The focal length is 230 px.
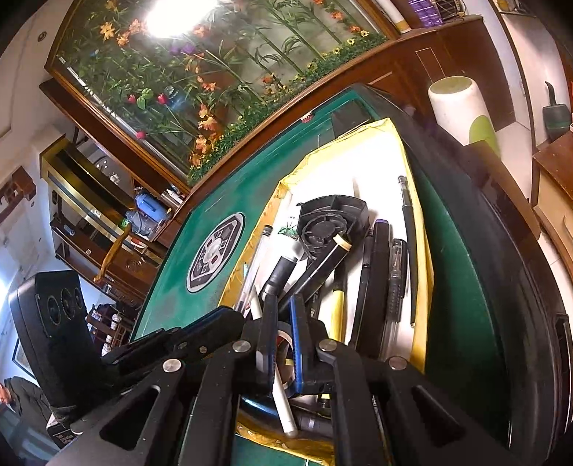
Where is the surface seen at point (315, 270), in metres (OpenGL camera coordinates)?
(0.022, -0.028, -0.167)

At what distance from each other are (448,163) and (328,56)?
125.3 cm

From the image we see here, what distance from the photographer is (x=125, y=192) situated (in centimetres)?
205.9

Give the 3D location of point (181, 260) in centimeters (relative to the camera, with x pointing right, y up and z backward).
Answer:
(-30.6, -7.7, -60.2)

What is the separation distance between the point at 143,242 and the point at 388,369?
5.059 feet

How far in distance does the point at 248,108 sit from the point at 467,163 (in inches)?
54.90

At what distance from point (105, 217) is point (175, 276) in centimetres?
212.7

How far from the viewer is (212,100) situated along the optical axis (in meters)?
1.21

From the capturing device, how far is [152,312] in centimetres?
52.9

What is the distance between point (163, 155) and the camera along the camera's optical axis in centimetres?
153.8

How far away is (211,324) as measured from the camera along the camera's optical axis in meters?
0.14

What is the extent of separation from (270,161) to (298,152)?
12.0 centimetres

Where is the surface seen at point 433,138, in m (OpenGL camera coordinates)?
(0.172, 0.112, -0.206)

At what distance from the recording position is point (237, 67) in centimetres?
107.1

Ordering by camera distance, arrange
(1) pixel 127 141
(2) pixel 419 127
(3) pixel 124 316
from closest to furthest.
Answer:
(2) pixel 419 127
(1) pixel 127 141
(3) pixel 124 316

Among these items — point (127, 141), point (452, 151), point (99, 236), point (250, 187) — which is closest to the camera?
point (452, 151)

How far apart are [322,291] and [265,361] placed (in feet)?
0.40

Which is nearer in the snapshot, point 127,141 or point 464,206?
point 464,206

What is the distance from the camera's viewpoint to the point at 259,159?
65.4 cm

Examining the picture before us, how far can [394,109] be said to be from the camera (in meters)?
0.29

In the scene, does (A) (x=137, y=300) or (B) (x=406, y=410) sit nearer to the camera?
(B) (x=406, y=410)

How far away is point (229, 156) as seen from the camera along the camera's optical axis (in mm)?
1410

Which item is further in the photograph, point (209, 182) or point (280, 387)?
point (209, 182)
